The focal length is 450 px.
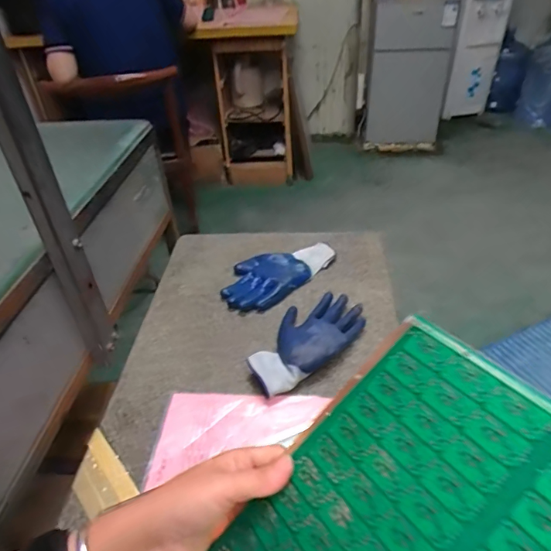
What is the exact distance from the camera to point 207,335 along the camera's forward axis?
0.704 metres

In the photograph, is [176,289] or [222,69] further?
[222,69]

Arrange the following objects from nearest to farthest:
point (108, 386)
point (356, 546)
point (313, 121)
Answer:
point (356, 546) → point (108, 386) → point (313, 121)

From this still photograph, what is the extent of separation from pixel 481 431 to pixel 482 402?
20mm

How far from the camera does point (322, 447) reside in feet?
1.099

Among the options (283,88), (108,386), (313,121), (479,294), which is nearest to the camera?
(108,386)

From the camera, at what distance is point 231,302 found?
0.744 m

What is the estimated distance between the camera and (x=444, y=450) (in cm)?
29.6

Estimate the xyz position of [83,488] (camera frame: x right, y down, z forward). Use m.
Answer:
(-0.223, 0.249, 0.525)

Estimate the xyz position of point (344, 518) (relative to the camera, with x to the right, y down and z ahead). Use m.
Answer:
(0.046, 0.162, 0.300)

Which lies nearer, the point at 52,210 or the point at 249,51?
the point at 52,210

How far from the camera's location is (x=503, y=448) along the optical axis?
28.0 cm

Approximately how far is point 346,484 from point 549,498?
12.1cm

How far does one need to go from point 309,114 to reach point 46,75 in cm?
126.6

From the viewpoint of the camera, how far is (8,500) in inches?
17.30

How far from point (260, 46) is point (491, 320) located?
1.214 meters

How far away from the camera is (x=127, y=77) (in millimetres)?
1208

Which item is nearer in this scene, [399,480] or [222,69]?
[399,480]

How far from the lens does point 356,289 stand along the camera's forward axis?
2.533ft

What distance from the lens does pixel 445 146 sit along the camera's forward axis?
7.610 ft

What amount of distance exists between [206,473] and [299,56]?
82.16 inches

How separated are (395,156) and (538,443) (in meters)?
2.156

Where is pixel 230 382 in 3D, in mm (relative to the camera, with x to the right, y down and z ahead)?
(-63, 150, 630)
